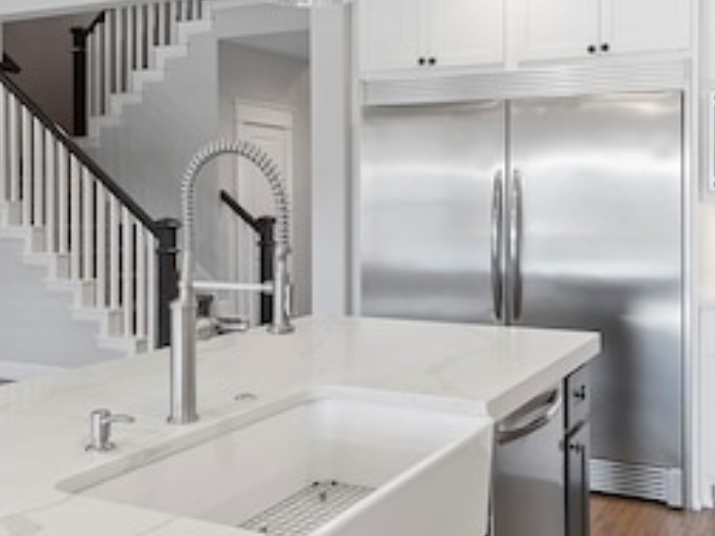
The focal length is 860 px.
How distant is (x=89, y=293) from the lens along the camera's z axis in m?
6.33

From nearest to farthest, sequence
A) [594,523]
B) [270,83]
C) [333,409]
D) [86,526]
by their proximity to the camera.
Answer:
1. [86,526]
2. [333,409]
3. [594,523]
4. [270,83]

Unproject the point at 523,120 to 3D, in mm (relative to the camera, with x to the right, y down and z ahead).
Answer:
(797, -703, 4009)

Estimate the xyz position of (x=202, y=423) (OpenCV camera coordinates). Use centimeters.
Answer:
(-30, 30, 172)

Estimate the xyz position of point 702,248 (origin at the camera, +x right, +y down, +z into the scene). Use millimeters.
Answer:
(1562, -91, 3767)

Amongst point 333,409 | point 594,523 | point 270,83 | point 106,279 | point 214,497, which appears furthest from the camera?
point 270,83

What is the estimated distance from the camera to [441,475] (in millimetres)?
1539

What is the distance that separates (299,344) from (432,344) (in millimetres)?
404

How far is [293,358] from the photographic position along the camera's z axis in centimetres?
240

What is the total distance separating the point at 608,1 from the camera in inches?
152

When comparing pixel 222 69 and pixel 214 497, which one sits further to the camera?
pixel 222 69

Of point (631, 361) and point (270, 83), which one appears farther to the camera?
point (270, 83)

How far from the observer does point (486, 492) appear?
1.80 meters

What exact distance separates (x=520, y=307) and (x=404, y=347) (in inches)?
64.3

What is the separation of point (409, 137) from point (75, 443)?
299cm

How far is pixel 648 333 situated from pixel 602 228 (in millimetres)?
513

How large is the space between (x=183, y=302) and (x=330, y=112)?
3.02 meters

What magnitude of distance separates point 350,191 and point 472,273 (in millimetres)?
883

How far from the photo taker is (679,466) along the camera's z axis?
375 centimetres

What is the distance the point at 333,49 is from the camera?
458 centimetres

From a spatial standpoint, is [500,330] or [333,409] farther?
[500,330]

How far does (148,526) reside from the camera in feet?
3.88

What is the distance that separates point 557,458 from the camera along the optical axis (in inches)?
93.9
